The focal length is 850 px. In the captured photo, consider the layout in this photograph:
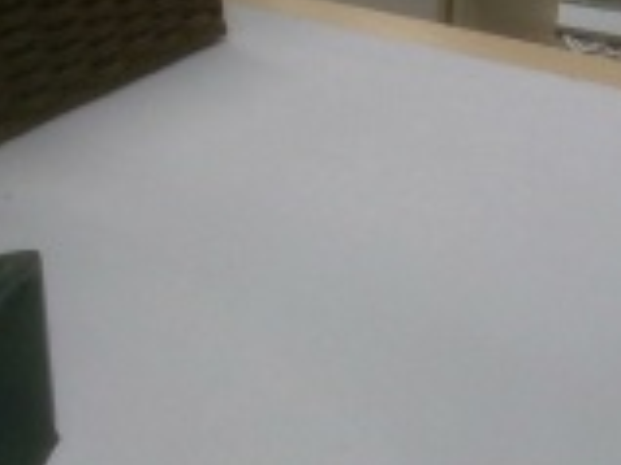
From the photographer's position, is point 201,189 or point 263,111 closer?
point 201,189

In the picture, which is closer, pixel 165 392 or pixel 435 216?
pixel 165 392

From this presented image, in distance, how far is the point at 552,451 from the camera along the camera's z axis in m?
0.254

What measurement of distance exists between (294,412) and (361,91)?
0.809 ft

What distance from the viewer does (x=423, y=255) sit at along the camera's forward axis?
0.340 metres

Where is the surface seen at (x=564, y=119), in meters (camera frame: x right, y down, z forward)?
(0.131, -0.058, 0.440)

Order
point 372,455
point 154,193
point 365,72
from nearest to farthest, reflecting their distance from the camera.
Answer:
point 372,455 < point 154,193 < point 365,72

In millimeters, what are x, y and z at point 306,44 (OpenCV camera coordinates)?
(-2, -118, 537)

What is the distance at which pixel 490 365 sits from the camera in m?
0.287

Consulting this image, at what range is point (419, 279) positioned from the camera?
327 mm

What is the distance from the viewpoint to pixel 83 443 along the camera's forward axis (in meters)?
0.261

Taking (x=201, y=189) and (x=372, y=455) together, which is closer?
(x=372, y=455)

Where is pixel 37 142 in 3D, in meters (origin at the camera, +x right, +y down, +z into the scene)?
(-0.140, -0.046, 0.433)

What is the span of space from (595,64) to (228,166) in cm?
28.3

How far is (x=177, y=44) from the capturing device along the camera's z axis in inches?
20.22

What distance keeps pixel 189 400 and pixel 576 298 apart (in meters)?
0.147

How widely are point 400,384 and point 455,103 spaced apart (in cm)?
22.3

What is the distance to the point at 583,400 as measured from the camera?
0.272 meters

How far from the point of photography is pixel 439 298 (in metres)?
0.318

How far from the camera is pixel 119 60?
479mm

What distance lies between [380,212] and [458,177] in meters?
0.048

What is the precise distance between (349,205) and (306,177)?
0.107 feet

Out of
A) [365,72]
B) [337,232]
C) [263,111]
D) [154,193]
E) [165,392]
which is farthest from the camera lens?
[365,72]
